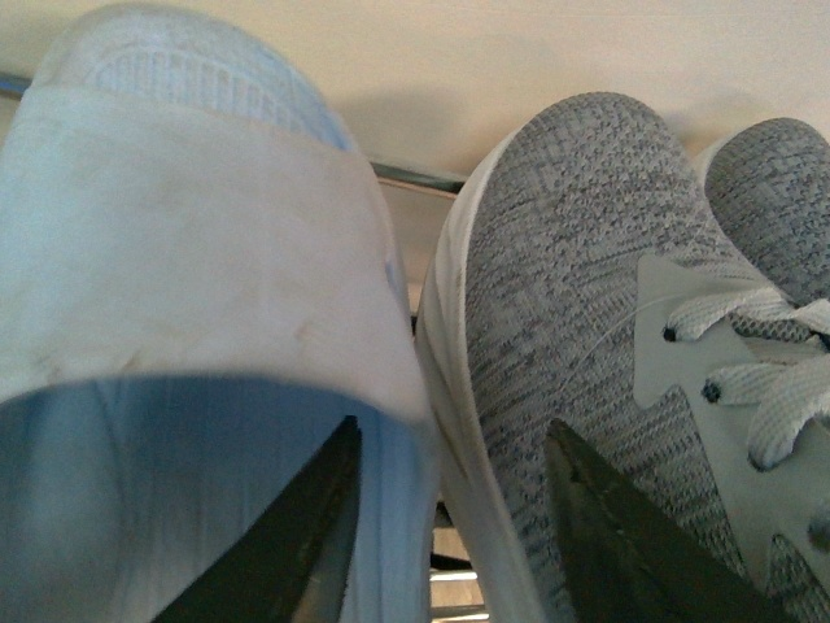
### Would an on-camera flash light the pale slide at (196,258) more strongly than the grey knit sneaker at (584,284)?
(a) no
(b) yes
(b) yes

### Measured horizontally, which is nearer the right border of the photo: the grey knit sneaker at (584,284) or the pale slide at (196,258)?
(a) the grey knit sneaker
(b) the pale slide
(a) the grey knit sneaker

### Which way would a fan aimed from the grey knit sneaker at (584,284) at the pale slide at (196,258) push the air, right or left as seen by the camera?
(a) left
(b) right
(a) left

